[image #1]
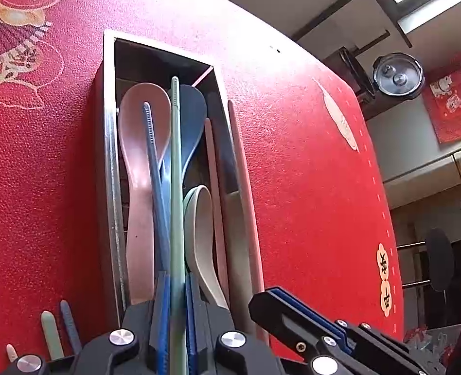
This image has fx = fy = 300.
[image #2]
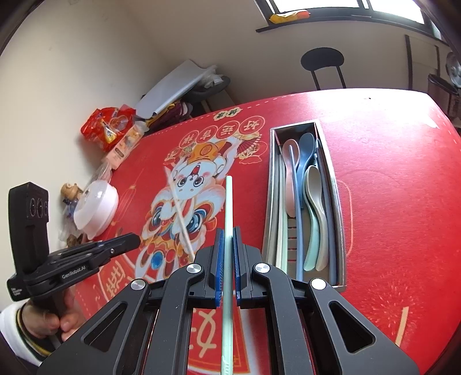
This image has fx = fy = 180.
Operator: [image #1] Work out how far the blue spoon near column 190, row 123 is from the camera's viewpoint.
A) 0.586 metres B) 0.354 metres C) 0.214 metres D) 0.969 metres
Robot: C) 0.214 metres
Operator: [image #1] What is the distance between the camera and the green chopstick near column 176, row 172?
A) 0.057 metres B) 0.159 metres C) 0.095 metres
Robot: B) 0.159 metres
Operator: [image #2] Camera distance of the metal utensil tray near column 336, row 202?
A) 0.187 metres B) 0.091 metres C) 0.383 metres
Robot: A) 0.187 metres
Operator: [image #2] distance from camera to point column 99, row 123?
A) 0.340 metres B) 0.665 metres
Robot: B) 0.665 metres
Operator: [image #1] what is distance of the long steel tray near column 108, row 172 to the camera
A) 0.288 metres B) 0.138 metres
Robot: B) 0.138 metres
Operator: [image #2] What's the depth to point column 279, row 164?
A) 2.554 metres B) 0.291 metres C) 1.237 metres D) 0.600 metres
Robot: B) 0.291 metres
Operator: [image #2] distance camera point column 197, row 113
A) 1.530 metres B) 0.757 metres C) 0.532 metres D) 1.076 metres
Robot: D) 1.076 metres
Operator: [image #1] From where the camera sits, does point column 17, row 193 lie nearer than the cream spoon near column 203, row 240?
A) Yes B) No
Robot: A) Yes
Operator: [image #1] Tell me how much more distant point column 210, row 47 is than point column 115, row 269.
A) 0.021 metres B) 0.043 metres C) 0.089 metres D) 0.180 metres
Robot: D) 0.180 metres
